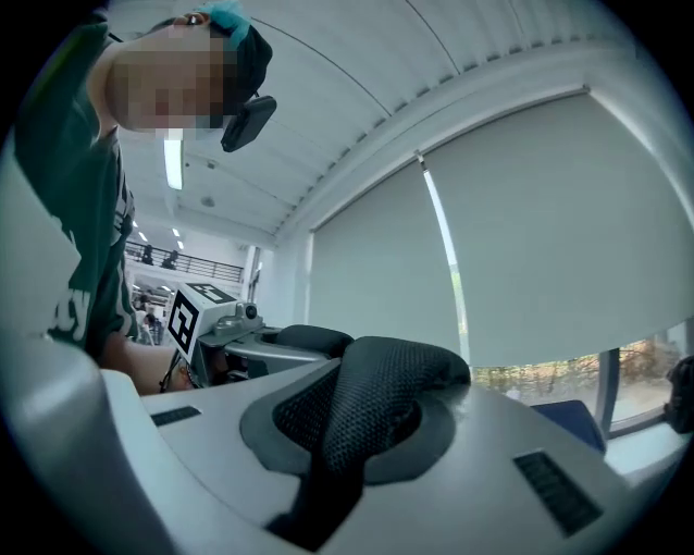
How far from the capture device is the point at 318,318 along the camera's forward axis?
2.11 meters

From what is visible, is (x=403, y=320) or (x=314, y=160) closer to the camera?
(x=403, y=320)

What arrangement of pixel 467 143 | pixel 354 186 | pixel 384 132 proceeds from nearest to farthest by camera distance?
pixel 467 143 < pixel 384 132 < pixel 354 186

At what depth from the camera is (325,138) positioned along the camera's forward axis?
5.161 feet

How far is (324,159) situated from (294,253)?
1487 millimetres

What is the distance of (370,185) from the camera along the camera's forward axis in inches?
71.59

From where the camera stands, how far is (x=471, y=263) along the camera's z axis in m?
0.92

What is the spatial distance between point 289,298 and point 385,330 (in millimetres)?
1641

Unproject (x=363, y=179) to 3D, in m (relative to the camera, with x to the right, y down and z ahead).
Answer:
(0.193, -1.149, 1.748)

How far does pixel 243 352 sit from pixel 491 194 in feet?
4.86

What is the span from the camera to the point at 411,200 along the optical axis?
1.38 meters

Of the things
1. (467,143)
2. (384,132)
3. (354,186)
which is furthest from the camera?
(354,186)

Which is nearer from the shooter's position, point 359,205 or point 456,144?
point 456,144

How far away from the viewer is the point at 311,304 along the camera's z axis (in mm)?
2316

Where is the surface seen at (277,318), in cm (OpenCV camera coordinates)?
(-118.9, 70.0, 266.8)

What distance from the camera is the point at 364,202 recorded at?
6.146ft

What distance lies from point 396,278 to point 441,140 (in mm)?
1410

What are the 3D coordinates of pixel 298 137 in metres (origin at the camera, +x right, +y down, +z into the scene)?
(-0.562, -1.613, 1.526)

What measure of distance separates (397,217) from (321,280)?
1.28 metres

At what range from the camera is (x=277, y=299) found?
2.82m

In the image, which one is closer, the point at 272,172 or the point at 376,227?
the point at 376,227

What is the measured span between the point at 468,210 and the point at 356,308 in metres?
1.30

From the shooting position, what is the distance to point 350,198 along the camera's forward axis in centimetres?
204.6
